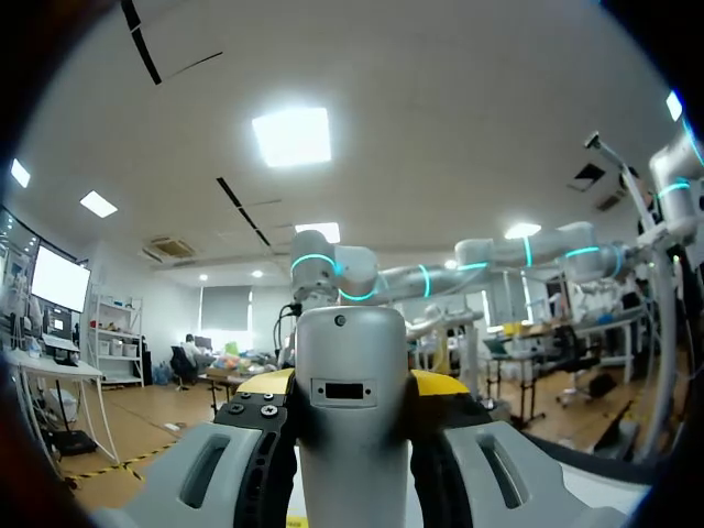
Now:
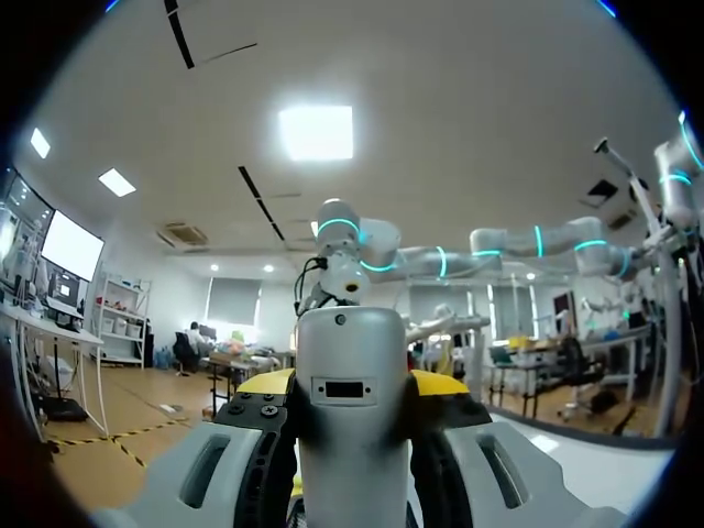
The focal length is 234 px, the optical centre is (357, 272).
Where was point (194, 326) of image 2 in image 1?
[189, 338]
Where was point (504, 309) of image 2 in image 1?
[496, 295]
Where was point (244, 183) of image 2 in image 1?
[224, 193]
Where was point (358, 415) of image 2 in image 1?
moved
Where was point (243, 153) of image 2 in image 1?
[219, 165]
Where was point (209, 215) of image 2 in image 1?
[192, 227]
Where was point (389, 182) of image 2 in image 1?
[371, 180]
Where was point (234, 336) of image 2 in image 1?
[229, 349]
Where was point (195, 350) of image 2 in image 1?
[192, 363]
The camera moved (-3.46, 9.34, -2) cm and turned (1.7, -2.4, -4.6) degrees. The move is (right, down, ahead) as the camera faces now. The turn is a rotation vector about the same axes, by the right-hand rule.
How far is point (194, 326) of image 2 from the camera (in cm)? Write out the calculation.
Same point in image 1: (189, 338)
Lens distortion: too large to triangulate
Depth by eye ≈ 430.9 cm
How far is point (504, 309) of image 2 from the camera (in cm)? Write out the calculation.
Same point in image 1: (496, 295)
Lens distortion: too large to triangulate
Depth by eye ≈ 455.9 cm
